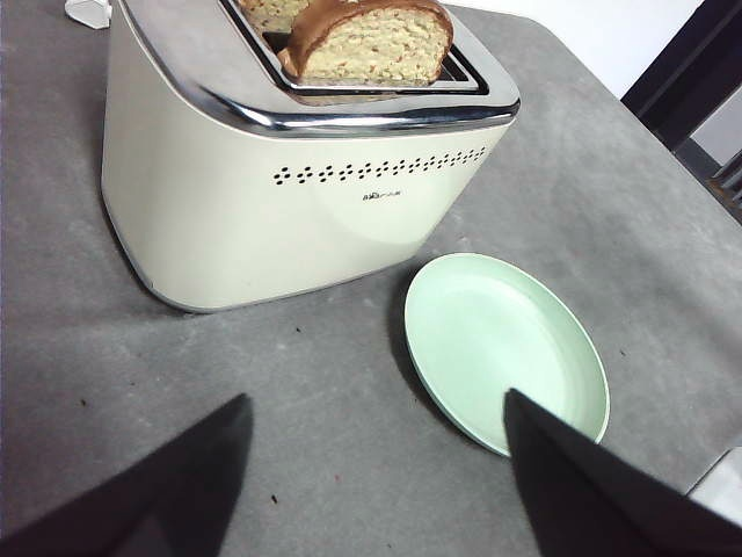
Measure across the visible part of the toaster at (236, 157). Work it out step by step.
Actual size ~ 25.2 cm
Edges: (104, 149), (474, 172)
Apparent size = sqrt((474 - 104)**2 + (172 - 149)**2) = 371 px
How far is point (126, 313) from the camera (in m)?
0.352
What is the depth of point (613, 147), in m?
0.874
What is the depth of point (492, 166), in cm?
67.4
